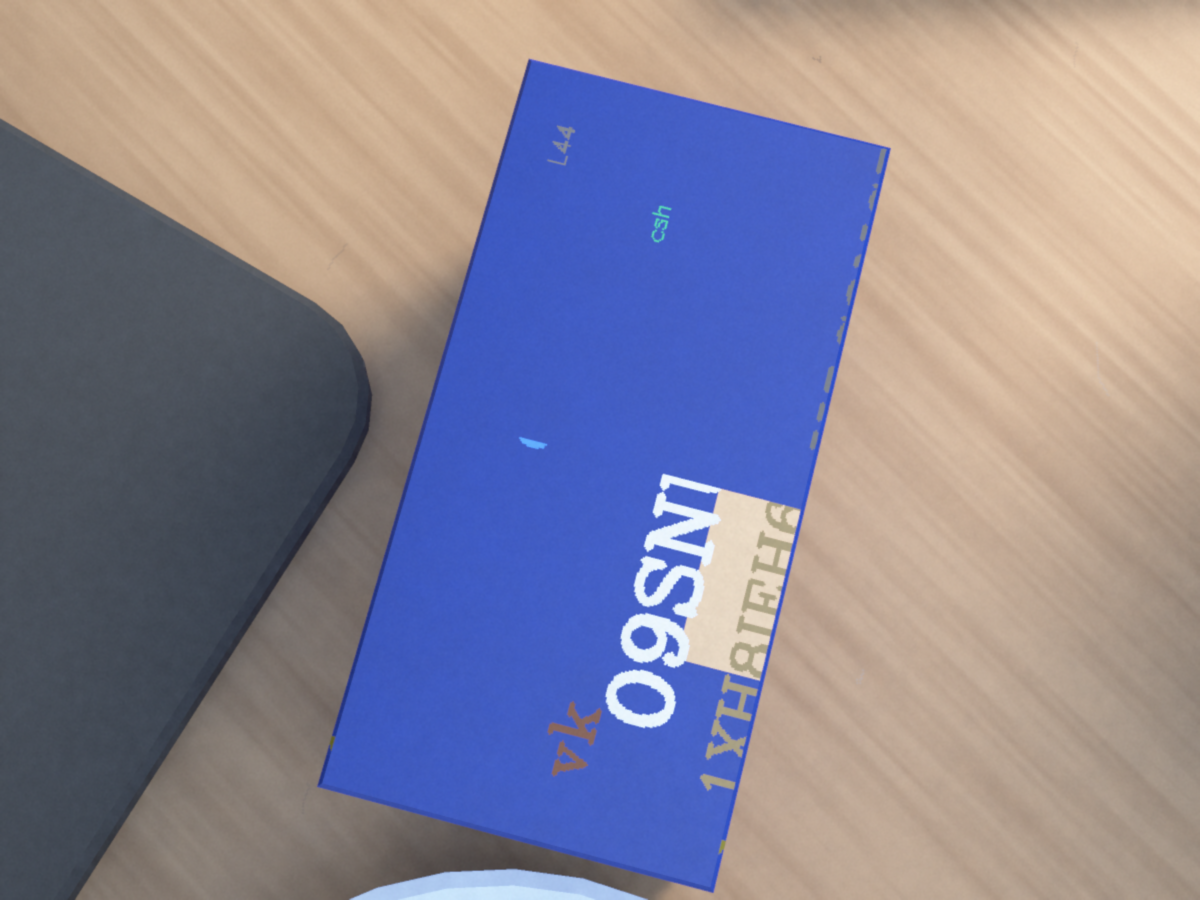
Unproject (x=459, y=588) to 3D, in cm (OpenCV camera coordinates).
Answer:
(-2.4, 2.3, 27.9)

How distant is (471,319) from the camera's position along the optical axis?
28.9 centimetres

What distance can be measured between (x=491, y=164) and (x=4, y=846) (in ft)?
0.60

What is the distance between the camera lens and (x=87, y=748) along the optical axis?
1.128 ft

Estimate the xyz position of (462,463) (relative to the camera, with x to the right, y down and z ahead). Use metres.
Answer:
(-0.024, 0.002, 0.284)

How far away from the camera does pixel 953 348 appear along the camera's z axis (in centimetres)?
37.4

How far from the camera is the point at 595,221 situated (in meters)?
0.29

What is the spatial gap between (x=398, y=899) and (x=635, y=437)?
103mm

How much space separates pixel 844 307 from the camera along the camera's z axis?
290 millimetres

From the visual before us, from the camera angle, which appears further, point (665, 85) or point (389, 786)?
point (665, 85)

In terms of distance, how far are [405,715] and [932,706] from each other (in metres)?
0.13

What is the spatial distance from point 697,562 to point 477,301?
60mm

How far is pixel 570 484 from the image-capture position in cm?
28.3

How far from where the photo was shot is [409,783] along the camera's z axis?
0.27m

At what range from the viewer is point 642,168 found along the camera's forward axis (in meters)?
0.29

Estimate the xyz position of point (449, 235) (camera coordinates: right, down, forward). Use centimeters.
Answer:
(-3.4, -4.9, 37.8)

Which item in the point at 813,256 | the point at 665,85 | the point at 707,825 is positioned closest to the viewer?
the point at 707,825

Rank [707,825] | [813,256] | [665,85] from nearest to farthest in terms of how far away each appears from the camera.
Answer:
[707,825]
[813,256]
[665,85]

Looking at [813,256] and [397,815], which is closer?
[813,256]

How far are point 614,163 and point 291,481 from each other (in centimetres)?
10.9

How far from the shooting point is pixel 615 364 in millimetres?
288

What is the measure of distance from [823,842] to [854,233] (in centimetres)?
13.5

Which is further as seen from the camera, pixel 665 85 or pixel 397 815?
pixel 665 85
